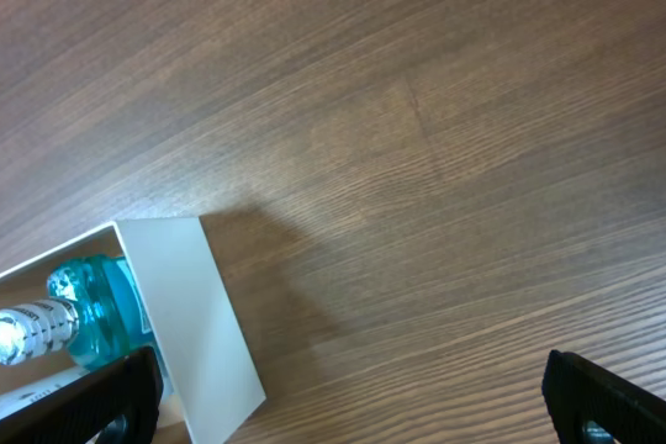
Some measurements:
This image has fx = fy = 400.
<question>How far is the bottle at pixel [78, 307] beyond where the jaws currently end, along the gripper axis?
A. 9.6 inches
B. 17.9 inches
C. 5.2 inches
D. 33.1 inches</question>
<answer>C. 5.2 inches</answer>
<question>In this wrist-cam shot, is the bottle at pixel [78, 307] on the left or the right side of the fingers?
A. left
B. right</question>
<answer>A. left</answer>
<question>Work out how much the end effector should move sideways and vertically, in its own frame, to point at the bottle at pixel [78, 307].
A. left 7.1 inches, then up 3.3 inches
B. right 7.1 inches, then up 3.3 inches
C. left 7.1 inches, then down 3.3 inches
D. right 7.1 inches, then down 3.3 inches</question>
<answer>C. left 7.1 inches, then down 3.3 inches</answer>
